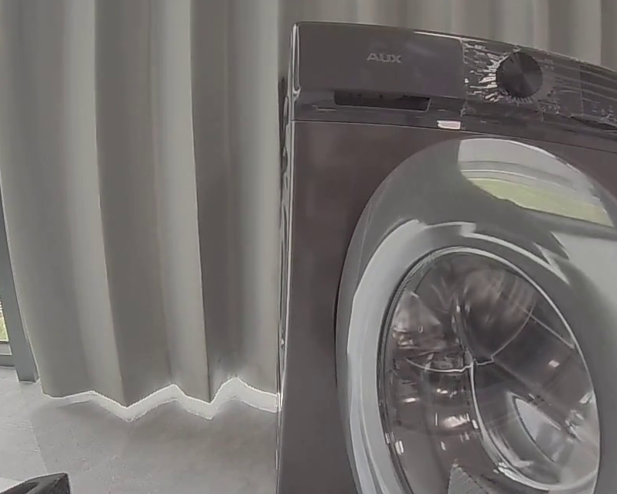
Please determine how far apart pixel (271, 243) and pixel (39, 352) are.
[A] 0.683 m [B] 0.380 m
[A] 0.683 m
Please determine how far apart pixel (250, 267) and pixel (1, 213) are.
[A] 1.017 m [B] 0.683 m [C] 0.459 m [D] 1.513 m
[B] 0.683 m
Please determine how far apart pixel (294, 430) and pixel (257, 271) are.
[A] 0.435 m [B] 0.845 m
[A] 0.435 m
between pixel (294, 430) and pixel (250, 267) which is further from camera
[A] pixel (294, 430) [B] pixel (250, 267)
[B] pixel (250, 267)
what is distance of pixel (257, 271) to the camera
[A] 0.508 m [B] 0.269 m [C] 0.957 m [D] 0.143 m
[C] 0.957 m
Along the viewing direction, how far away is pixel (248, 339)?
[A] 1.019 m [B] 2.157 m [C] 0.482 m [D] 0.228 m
[A] 1.019 m
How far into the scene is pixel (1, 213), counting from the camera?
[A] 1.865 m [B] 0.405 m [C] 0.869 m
[C] 0.869 m
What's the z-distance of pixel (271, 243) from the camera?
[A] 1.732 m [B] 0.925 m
[B] 0.925 m
